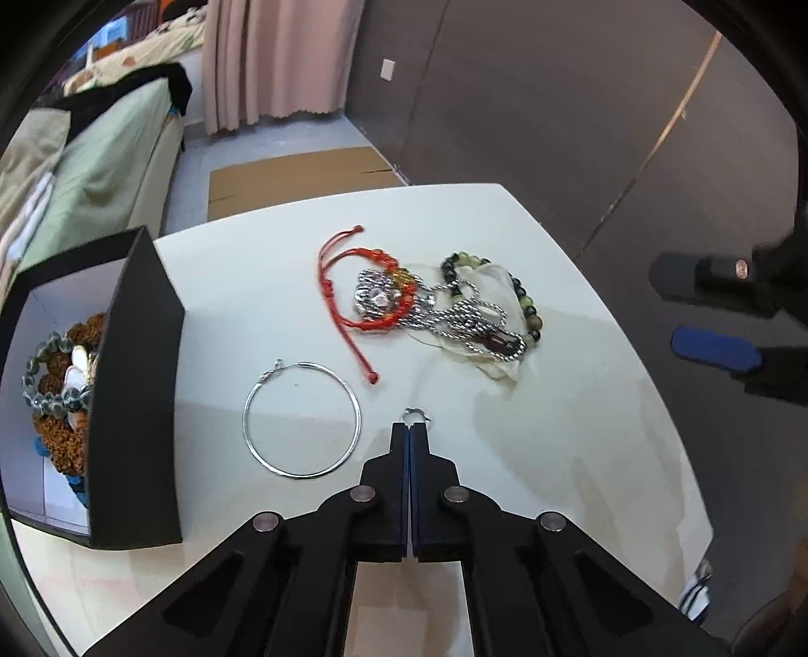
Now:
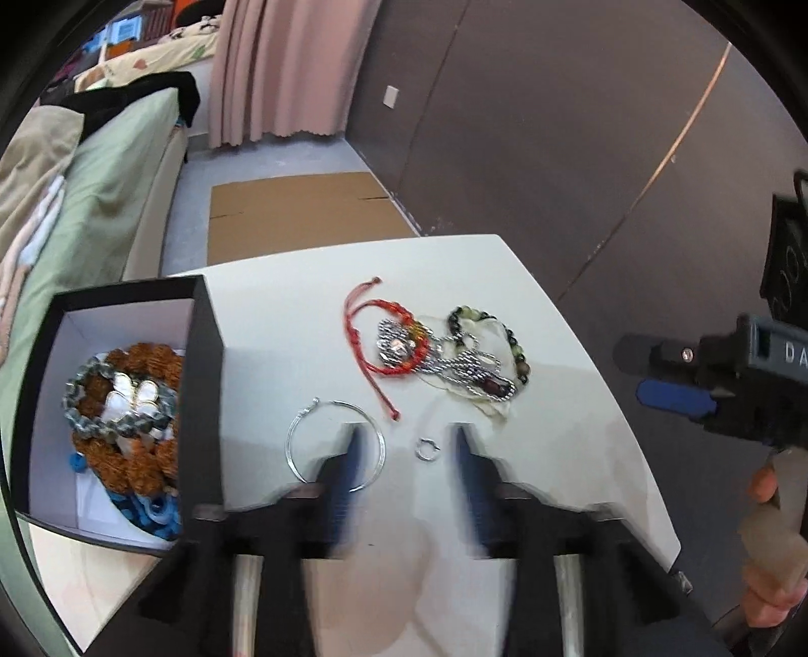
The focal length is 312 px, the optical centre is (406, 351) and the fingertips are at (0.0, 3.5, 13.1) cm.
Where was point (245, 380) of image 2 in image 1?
[206, 343]
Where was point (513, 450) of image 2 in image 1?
[526, 417]
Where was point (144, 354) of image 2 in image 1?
[100, 324]
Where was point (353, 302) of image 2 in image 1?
[329, 253]
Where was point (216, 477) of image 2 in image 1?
[169, 452]
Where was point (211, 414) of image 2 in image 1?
[161, 380]
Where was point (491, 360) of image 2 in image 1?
[494, 311]
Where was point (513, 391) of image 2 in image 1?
[523, 349]
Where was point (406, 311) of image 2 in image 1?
[390, 258]
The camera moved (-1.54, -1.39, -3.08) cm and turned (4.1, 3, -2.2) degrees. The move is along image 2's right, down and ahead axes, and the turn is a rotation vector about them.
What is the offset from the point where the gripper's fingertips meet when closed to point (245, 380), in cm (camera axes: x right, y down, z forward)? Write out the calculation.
In image 1: (206, 343)
Lens distortion: too large to triangulate
Depth by eye ≈ 15.4 cm
Right of the camera ≈ -8.8 cm
Down from the camera ≈ 1.6 cm
Offset = (right, down, depth) − fingertips = (-8.8, 1.6, 15.4) − (0.0, 3.5, 13.1) = (-8.8, -1.9, 2.3) cm
Would closing now pinch that exact spot? no
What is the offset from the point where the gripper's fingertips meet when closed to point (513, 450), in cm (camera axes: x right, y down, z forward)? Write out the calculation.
In image 1: (526, 417)
Lens distortion: small
With the camera's turn undone = (526, 417) rotated by (-4.1, -3, 2.2) degrees = (507, 444)
Shift in x = 507 − 513 = -6 px, too small to triangulate
Depth by eye ≈ 17.3 cm
Right of the camera ≈ 6.5 cm
Down from the camera ≈ 5.9 cm
Offset = (right, down, depth) − fingertips = (6.5, 5.9, 17.3) − (0.0, 3.5, 13.1) = (6.5, 2.4, 4.2) cm
Would closing now pinch that exact spot? no
